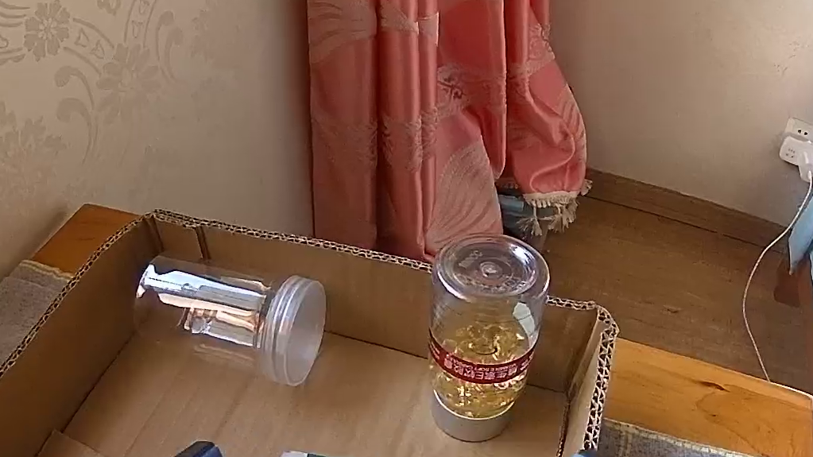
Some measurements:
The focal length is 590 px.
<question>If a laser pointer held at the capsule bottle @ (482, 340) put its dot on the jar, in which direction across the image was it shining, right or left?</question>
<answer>left</answer>
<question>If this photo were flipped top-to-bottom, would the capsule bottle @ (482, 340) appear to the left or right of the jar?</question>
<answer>right</answer>
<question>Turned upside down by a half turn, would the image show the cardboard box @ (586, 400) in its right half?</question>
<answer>no</answer>
